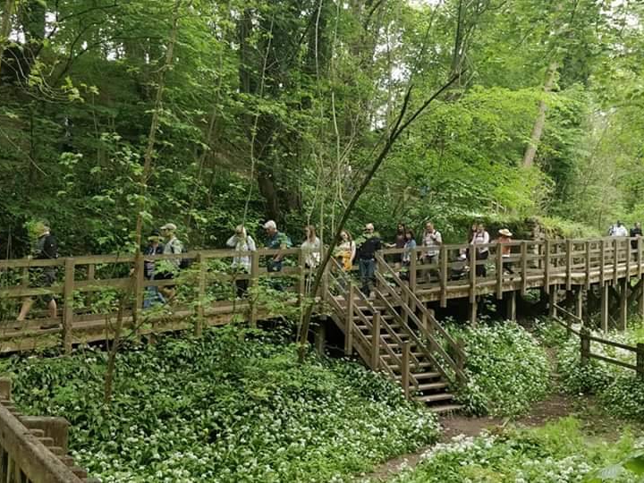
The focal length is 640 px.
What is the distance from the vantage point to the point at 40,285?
36.2 ft

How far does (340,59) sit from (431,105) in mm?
3036

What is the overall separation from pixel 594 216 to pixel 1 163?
27.0 metres

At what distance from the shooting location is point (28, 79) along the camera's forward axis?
8163mm

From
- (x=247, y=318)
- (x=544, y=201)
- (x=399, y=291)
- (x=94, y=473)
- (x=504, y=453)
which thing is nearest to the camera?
(x=94, y=473)

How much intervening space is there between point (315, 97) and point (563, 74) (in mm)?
17693

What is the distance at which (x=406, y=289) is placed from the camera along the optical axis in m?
14.6

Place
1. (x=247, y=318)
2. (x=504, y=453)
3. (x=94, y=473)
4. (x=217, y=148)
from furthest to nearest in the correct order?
(x=217, y=148), (x=247, y=318), (x=504, y=453), (x=94, y=473)

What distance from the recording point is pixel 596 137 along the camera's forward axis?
32.1 meters

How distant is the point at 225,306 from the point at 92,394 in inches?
130

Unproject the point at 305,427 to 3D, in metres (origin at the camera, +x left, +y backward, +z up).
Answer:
(0.25, -9.96, -2.88)

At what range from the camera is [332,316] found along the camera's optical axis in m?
13.3

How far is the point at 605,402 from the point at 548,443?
14.3 feet

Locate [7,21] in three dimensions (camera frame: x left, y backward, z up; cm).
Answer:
(326, -683, 229)

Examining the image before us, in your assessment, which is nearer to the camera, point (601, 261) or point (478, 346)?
point (478, 346)

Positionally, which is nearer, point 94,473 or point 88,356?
point 94,473

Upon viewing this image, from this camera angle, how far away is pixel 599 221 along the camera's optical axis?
104ft

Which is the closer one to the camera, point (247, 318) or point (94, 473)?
point (94, 473)

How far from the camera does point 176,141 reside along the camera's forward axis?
1694 cm

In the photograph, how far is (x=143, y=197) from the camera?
841cm

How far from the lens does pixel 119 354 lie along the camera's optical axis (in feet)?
34.4

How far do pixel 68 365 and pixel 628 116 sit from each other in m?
13.8

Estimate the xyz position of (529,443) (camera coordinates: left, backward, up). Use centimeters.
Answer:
(-331, -1002, -321)
